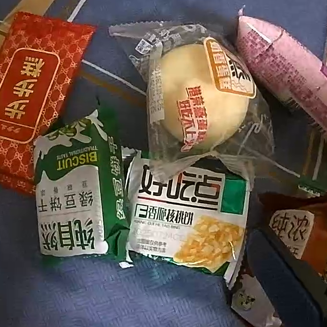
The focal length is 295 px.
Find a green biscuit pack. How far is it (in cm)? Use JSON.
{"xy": [75, 193], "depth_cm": 12.7}
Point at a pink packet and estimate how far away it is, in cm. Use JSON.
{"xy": [295, 75], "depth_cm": 13.6}
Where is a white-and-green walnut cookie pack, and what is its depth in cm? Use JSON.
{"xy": [188, 217], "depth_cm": 13.5}
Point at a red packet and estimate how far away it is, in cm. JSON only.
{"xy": [21, 97], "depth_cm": 16.4}
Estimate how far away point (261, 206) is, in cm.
16.0
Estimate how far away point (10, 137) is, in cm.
15.7
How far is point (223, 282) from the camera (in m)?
0.148
